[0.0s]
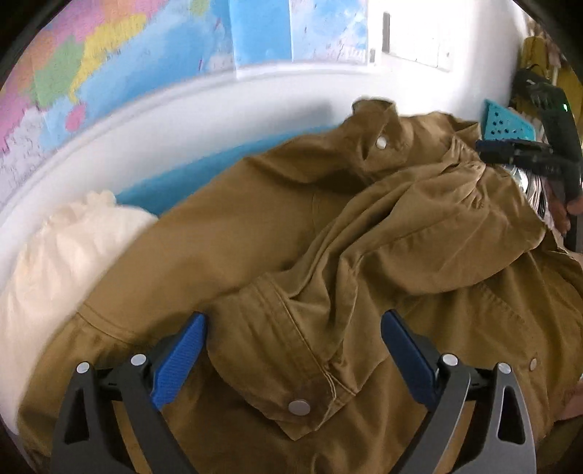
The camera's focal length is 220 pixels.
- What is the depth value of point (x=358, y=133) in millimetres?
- Looks like 201mm.
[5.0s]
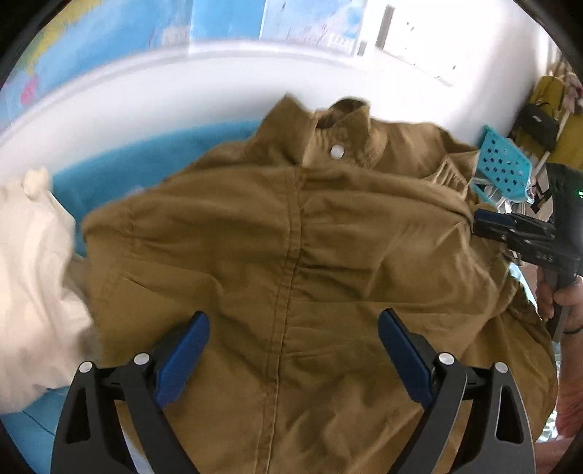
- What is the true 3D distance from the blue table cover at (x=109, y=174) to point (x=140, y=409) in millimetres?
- Approximately 256mm.
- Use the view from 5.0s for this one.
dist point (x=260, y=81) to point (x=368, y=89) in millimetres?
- approx 182mm
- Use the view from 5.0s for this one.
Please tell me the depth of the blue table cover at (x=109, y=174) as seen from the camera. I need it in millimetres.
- I'd say 186mm.
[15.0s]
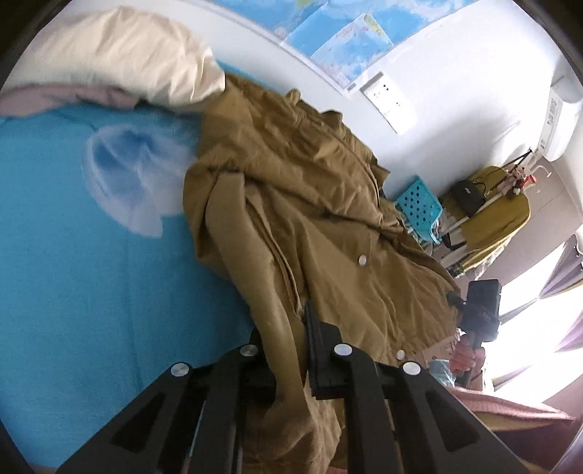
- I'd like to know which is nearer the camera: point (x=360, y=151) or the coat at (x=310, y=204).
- The coat at (x=310, y=204) sits closer.
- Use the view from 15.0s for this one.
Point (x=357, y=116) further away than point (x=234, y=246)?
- yes
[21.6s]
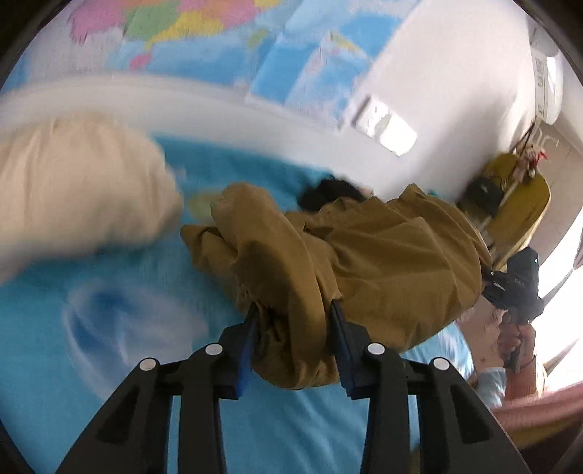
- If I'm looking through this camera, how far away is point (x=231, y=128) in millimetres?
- 356mm.
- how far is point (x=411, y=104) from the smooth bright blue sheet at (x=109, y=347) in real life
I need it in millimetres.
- ~733mm
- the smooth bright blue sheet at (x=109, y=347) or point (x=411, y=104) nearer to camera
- The smooth bright blue sheet at (x=109, y=347) is nearer.
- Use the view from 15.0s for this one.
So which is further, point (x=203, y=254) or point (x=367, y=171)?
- Point (x=367, y=171) is the farther one.
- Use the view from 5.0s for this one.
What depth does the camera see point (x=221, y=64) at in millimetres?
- Close to 181mm.
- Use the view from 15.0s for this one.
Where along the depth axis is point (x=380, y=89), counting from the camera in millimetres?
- Point (x=380, y=89) sits about 473mm away.
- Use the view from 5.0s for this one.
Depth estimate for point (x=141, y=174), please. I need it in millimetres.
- 205mm, roughly.
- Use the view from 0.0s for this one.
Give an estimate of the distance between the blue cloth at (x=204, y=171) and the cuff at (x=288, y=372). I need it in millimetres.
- It comes to 269mm.
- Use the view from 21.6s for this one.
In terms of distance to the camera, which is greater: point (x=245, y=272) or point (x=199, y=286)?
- Point (x=199, y=286) is more distant.
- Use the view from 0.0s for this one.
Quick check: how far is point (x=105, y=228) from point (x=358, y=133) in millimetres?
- 242mm or so.
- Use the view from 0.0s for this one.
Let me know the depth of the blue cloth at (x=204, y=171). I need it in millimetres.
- The blue cloth at (x=204, y=171) sits about 277mm away.
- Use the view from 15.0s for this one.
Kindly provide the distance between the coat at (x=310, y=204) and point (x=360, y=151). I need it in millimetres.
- Somewhere around 291mm.
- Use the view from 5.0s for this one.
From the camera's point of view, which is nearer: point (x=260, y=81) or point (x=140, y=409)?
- It's point (x=140, y=409).
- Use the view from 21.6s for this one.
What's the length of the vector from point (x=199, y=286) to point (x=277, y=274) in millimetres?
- I'd say 148mm.
